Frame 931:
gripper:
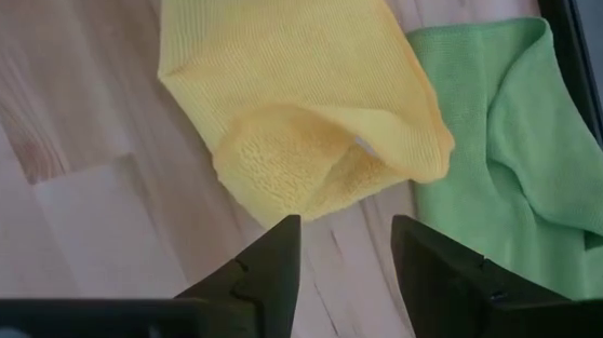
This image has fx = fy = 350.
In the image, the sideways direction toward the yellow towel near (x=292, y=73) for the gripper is left.
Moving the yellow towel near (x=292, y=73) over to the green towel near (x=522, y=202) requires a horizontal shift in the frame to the right.
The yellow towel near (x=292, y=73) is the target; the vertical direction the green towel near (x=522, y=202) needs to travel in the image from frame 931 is up.
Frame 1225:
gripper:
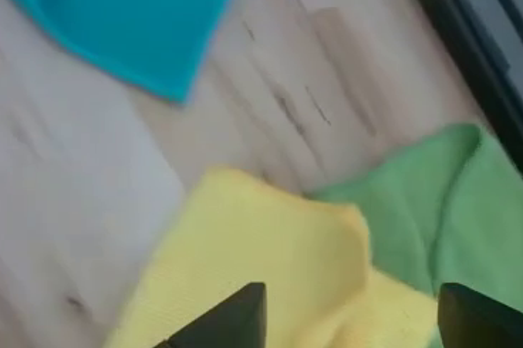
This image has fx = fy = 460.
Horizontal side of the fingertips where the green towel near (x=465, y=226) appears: right
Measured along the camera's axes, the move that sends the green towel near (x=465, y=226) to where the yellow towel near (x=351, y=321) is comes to 3 inches to the left, 2 inches down and 3 inches back.
